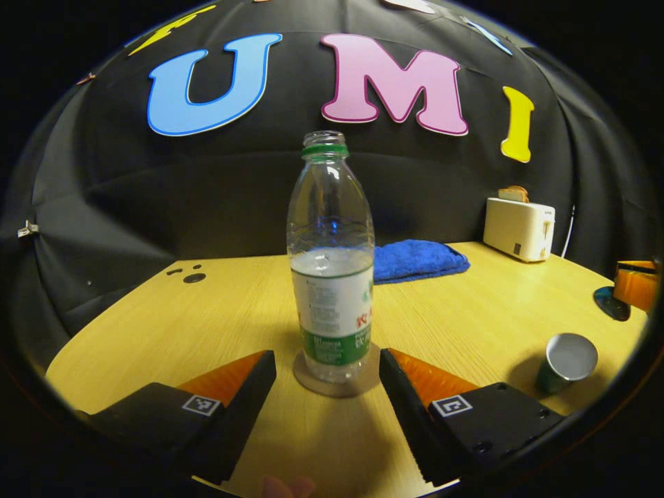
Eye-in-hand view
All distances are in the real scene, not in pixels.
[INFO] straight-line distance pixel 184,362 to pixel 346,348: 19.9 centimetres.
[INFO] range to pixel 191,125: 31.3 centimetres.
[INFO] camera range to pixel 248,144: 37.4 centimetres.
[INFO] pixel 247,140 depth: 36.7 centimetres.
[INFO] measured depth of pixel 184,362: 18.9 centimetres.
